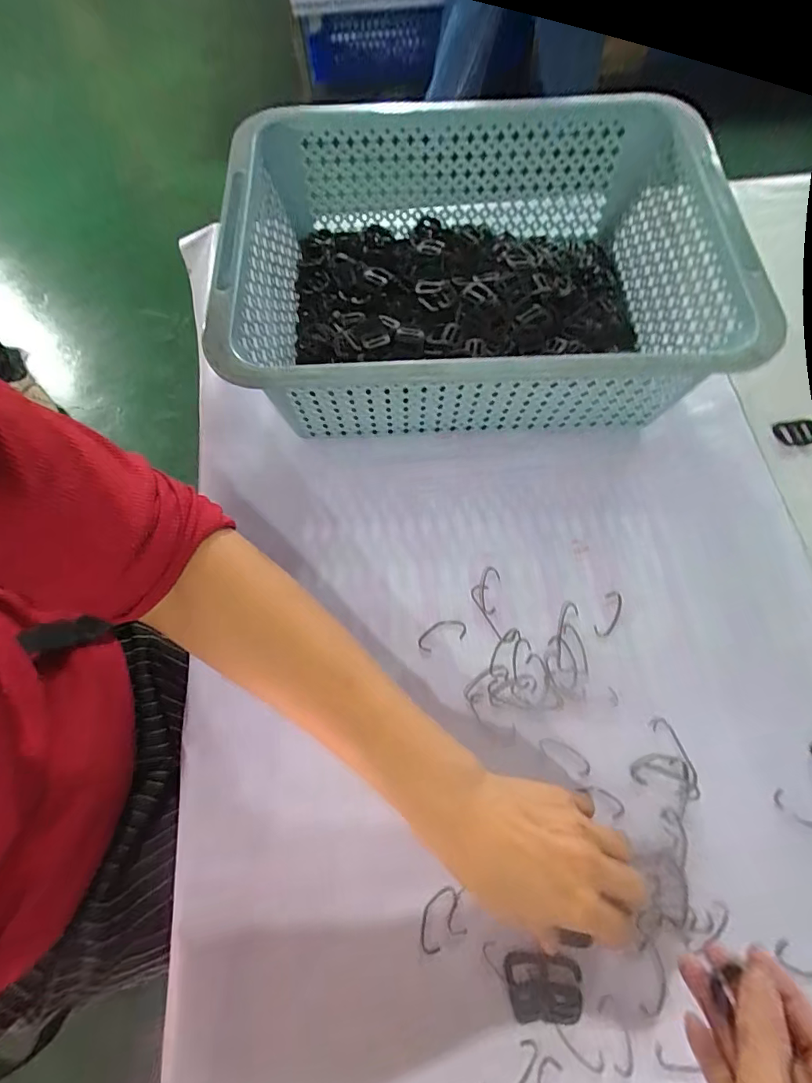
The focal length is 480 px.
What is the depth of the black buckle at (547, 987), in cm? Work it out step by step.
Edge pixels: (503, 979), (582, 979)
Actual size ≈ 4.7 cm
Size in pixels = 582 − 503 = 79 px
Distance from the camera = focal length × actual size ÷ size in pixels = 480 × 4.7 ÷ 79 = 28.6 cm
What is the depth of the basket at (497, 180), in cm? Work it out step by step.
Edge pixels: (203, 336), (784, 313)
Actual size ≈ 48.8 cm
Size in pixels = √((784 − 203)² + (336 − 313)²) = 581 px
Distance from the camera = focal length × actual size ÷ size in pixels = 480 × 48.8 ÷ 581 = 40.3 cm
